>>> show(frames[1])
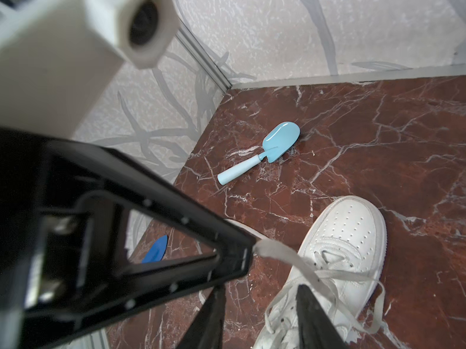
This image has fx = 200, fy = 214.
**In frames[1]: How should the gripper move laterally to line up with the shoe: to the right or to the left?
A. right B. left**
A. right

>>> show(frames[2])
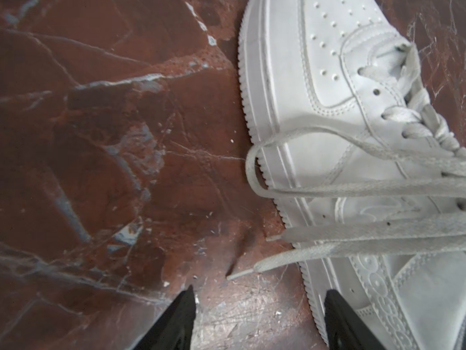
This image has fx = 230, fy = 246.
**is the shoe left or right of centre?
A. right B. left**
A. right

